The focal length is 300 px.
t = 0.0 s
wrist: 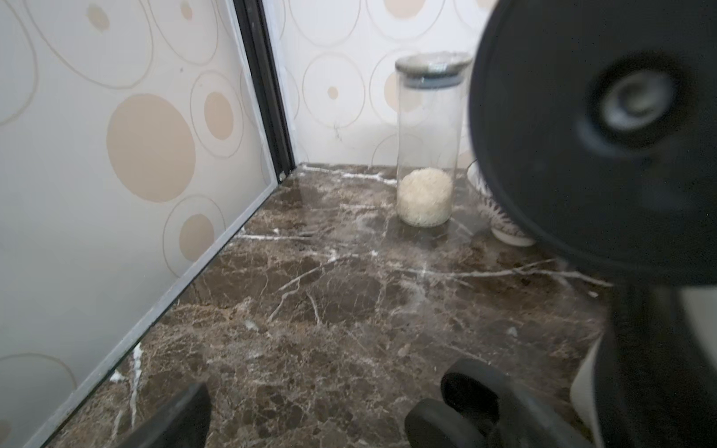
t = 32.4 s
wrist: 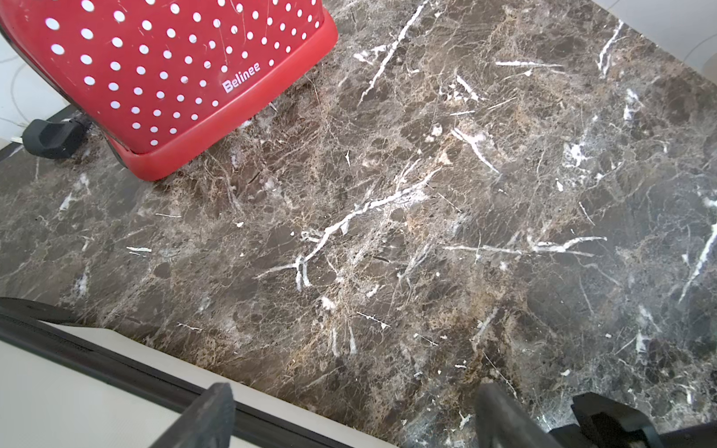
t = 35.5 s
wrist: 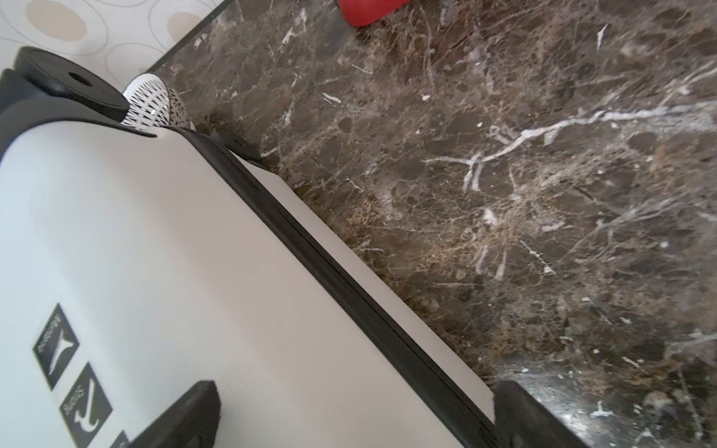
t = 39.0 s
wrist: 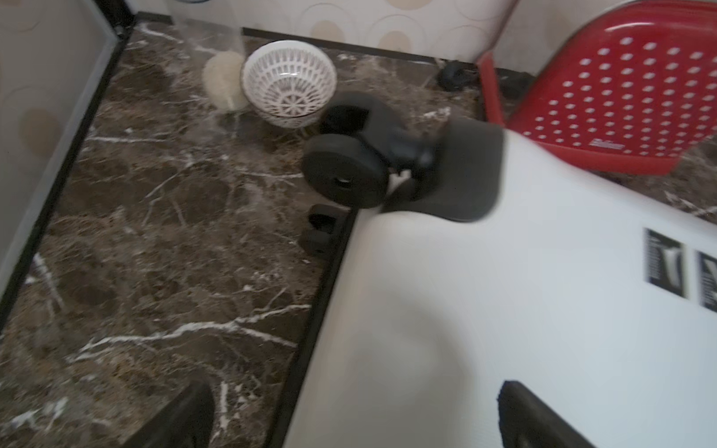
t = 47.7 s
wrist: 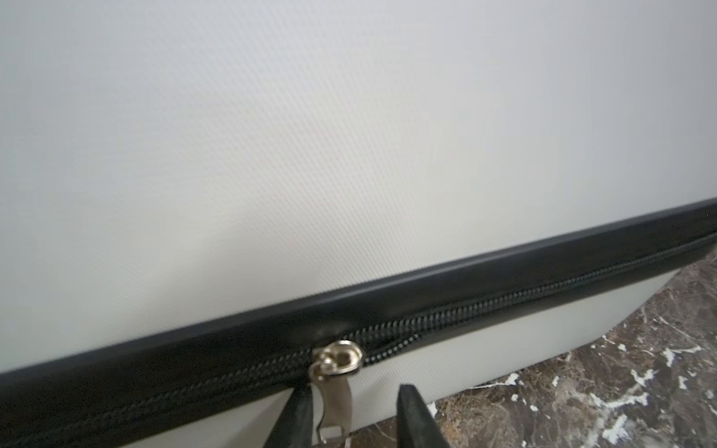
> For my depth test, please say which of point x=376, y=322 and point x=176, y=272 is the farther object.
point x=376, y=322
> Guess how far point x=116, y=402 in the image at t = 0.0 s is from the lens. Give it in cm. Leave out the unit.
20
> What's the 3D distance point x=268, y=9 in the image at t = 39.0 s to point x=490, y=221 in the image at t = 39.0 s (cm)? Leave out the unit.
48
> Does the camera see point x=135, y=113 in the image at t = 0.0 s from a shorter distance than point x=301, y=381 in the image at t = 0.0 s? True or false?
false
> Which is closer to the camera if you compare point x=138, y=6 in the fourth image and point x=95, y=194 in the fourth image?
point x=95, y=194 in the fourth image
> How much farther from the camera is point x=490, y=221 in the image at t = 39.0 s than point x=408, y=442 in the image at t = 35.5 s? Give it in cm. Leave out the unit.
2
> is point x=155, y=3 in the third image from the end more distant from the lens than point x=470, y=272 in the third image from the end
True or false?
true
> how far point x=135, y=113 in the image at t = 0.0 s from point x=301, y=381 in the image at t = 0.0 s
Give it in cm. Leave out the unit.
29
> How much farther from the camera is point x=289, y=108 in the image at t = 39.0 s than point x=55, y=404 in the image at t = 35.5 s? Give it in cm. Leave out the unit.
29
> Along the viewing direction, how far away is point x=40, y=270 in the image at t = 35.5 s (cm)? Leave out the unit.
12
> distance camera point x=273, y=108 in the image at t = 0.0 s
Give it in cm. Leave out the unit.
48
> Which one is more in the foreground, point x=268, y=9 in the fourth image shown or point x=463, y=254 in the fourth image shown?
point x=463, y=254 in the fourth image shown
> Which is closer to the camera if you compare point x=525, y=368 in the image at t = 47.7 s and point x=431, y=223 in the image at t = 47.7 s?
point x=431, y=223 in the image at t = 47.7 s
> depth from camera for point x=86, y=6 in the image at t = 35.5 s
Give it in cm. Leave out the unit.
39
